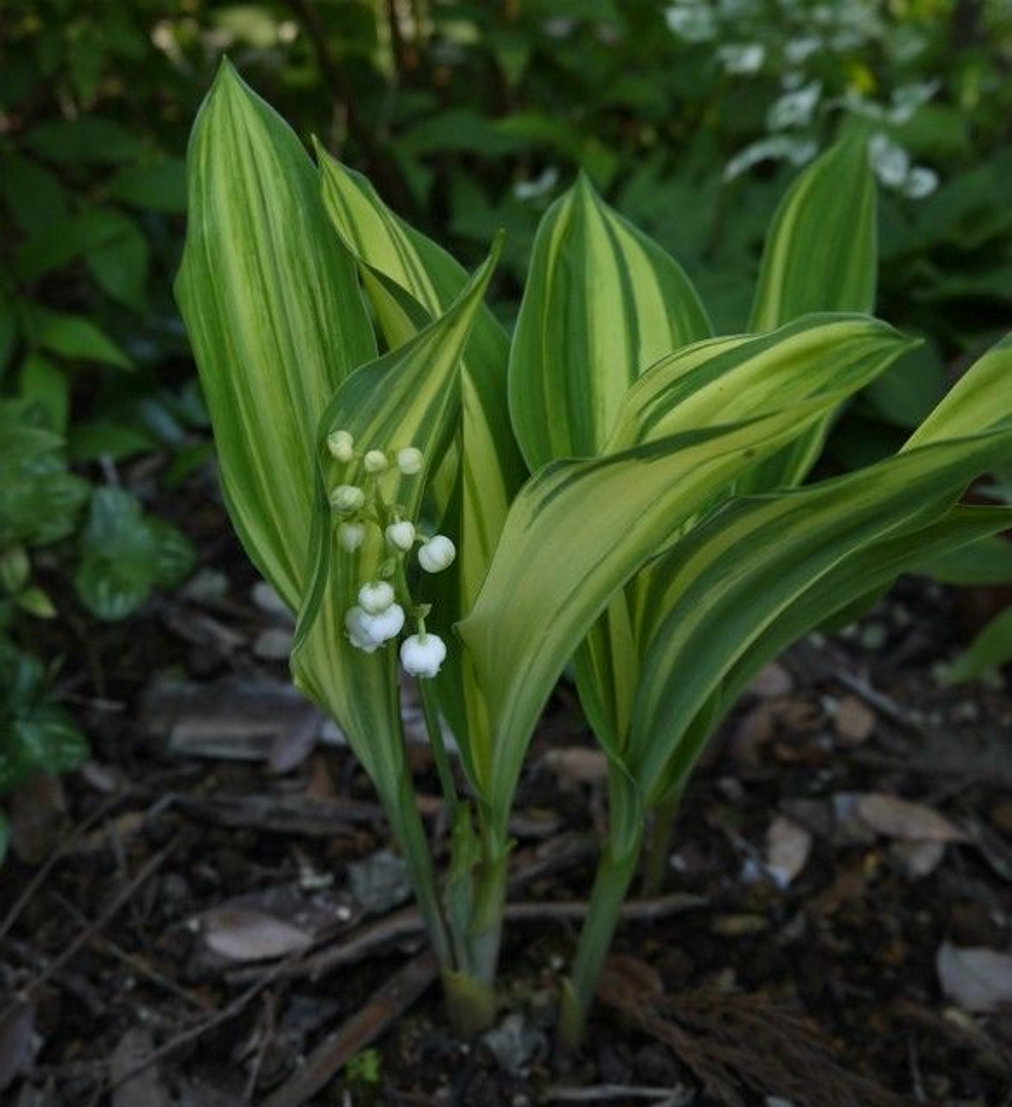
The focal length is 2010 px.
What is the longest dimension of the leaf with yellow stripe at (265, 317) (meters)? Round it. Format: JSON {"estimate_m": 0.15}
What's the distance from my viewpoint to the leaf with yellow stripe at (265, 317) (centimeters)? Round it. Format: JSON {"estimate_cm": 57}
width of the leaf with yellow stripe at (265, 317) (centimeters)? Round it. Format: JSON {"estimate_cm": 5}
